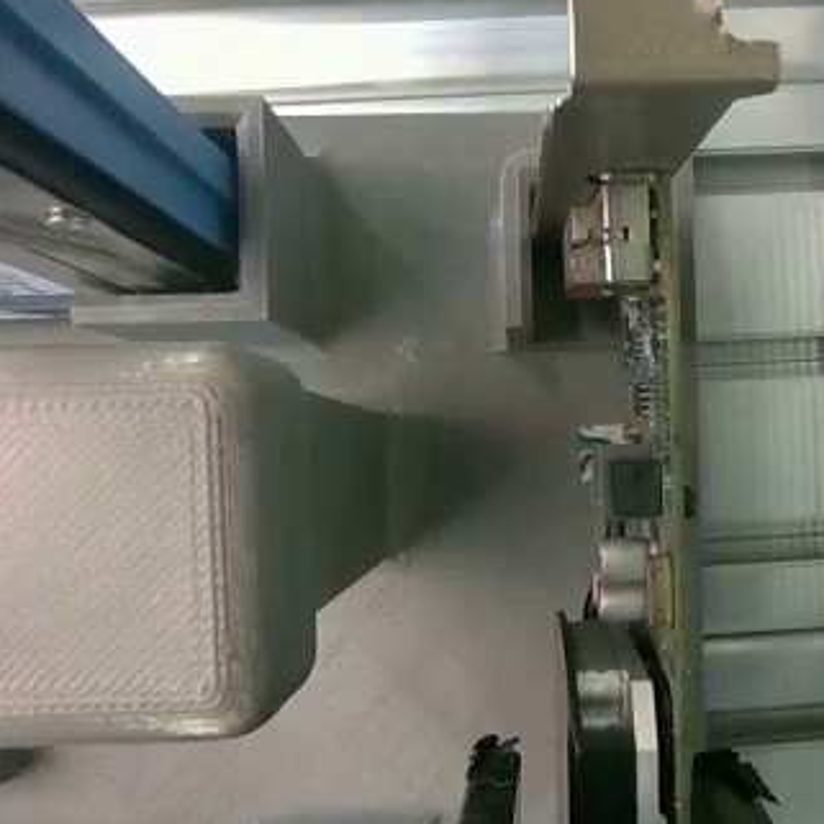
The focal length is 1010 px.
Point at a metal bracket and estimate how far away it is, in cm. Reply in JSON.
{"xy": [660, 68], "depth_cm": 9.0}
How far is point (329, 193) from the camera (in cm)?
20.7
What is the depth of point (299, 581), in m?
0.080
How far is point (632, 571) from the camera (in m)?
0.143
